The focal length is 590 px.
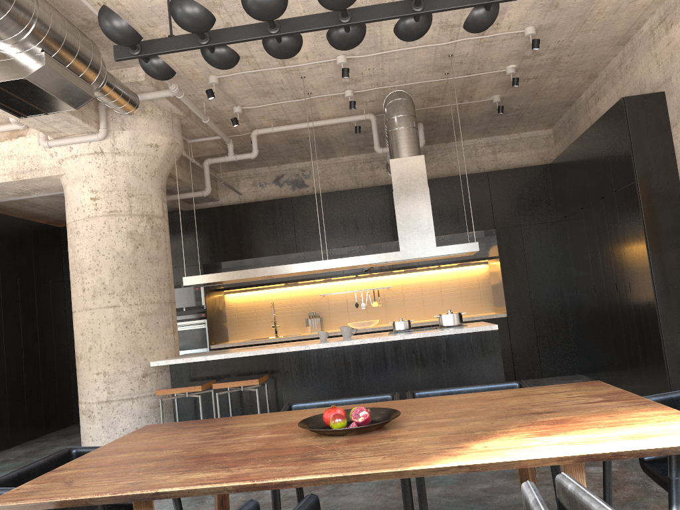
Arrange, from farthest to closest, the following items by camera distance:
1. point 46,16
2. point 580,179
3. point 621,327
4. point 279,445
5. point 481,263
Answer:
point 481,263 → point 580,179 → point 621,327 → point 46,16 → point 279,445

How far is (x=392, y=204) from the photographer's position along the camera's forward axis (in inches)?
341

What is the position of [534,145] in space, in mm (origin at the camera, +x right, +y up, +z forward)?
(3154, 1785, 9563)

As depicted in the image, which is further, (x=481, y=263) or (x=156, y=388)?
(x=481, y=263)

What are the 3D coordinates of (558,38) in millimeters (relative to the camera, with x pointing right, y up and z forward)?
(2265, 2244, 6095)

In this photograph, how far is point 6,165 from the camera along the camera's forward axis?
633 centimetres

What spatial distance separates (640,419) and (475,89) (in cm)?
591

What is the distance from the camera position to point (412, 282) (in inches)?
376

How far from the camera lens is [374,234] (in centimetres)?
866

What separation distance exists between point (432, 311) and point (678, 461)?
24.5 feet

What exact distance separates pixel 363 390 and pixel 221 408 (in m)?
1.58

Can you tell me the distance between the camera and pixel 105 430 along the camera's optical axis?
594cm

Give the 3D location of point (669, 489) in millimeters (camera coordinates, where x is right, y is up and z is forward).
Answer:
(1138, -808, 2032)

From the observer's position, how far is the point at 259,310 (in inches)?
384

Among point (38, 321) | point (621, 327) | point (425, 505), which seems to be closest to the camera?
point (425, 505)

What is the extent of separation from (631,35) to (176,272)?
6.68 m

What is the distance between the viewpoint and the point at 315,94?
272 inches

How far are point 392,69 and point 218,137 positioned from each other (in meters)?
2.40

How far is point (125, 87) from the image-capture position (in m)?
5.31

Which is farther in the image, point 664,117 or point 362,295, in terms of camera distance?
point 362,295

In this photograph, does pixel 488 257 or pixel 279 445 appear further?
pixel 488 257

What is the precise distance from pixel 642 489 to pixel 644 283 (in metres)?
2.79

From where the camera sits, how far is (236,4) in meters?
4.75
